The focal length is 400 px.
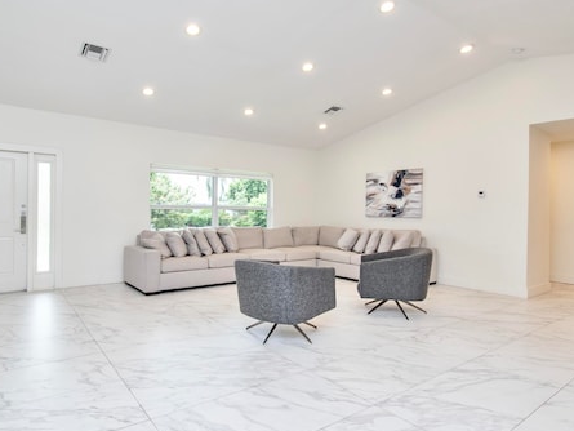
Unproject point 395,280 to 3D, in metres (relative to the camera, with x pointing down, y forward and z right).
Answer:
(0.69, 4.43, 1.14)

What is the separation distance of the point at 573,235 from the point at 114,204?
23.5ft

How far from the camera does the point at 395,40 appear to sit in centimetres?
474

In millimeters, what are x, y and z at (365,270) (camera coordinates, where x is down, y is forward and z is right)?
(601, 4546, 848)

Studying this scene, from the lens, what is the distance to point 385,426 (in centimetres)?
221

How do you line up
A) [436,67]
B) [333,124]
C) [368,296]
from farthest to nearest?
1. [333,124]
2. [436,67]
3. [368,296]

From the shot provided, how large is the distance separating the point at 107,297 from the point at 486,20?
5272mm

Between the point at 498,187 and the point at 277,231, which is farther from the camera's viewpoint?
the point at 277,231

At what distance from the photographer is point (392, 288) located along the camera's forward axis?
4.46 metres

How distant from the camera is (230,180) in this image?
718 centimetres

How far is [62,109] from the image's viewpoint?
5097mm

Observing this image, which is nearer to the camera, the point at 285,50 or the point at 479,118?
the point at 285,50

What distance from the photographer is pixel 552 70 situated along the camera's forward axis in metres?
5.39

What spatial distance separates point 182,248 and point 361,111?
12.0 feet

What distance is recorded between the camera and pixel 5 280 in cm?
489

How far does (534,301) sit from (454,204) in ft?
5.45

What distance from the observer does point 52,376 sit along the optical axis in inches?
103

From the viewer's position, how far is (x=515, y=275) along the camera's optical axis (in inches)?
228

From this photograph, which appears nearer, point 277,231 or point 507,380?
point 507,380

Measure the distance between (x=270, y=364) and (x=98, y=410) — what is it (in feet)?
4.06

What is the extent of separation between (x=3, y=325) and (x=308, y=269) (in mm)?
2945

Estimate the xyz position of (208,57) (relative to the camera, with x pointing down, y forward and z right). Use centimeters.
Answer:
(-180, 450, -90)

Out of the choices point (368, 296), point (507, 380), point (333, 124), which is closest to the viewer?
point (507, 380)
